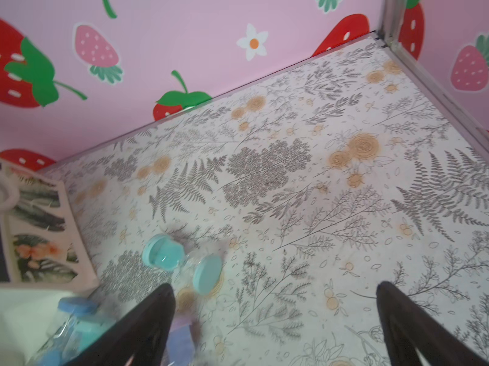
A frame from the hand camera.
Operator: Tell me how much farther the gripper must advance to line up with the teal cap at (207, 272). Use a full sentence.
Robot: The forward offset of the teal cap at (207, 272) from the gripper's fingertips along the tool axis is 11.5 centimetres.
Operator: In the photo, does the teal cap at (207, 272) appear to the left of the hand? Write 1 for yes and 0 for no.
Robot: 1
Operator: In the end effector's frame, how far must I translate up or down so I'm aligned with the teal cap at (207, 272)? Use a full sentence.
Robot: For the arm to point straight at the teal cap at (207, 272), its up/down shift in the end effector's frame is 12.1 centimetres down.
